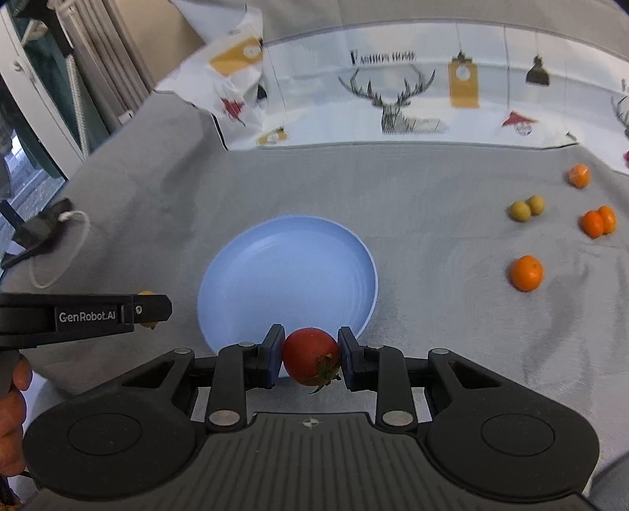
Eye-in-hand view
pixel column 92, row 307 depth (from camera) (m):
0.159
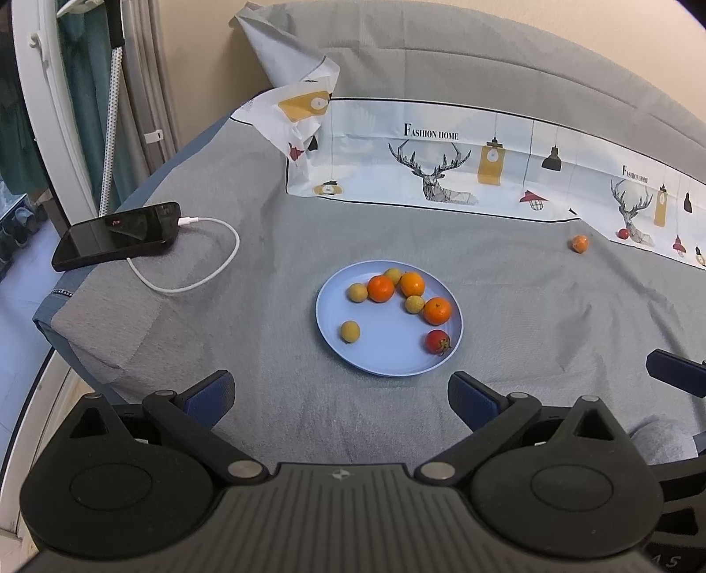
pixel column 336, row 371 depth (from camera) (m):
0.384
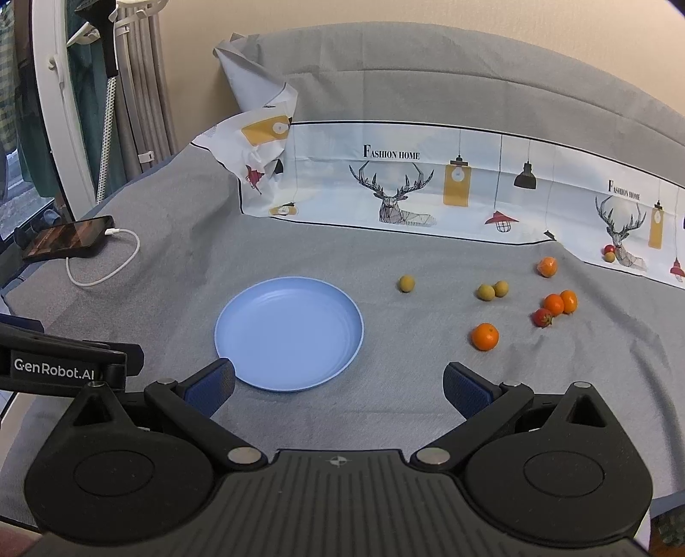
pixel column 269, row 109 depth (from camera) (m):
0.609
